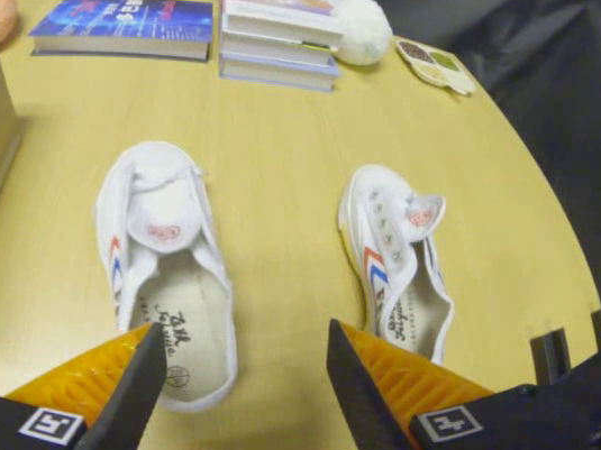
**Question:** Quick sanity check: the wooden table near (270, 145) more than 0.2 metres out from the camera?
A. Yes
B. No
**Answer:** A

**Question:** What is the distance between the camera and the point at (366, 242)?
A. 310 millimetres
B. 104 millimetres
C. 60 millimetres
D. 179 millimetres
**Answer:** A

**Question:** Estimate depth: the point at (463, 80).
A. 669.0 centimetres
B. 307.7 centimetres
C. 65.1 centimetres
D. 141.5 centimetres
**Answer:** C

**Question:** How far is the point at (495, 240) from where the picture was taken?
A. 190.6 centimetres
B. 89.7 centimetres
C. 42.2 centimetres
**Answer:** C

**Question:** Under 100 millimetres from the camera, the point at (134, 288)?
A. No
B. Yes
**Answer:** A

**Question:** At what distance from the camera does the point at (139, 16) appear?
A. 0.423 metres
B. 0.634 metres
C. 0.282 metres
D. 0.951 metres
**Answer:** A

